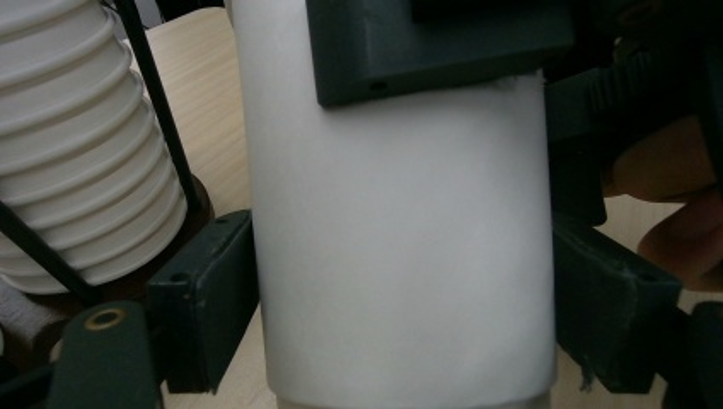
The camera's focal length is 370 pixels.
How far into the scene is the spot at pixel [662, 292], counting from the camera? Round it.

Depth: 6 cm.

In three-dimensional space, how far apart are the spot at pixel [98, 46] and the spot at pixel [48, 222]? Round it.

~7 cm

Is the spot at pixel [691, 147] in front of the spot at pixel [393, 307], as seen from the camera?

No

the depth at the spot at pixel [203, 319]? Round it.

6 cm from the camera.

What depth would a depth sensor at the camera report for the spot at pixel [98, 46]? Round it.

It's about 13 cm away.

